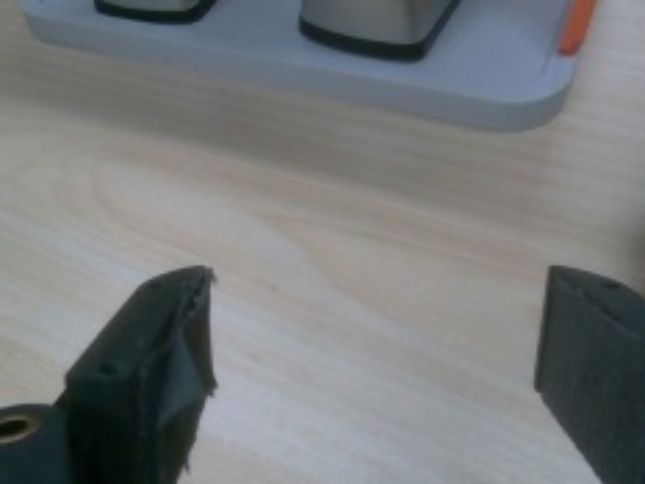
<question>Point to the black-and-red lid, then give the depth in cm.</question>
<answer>No black-and-red lid in view, so I can't say.</answer>
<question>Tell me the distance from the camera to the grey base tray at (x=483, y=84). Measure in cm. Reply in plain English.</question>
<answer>20.4 centimetres from the camera.</answer>
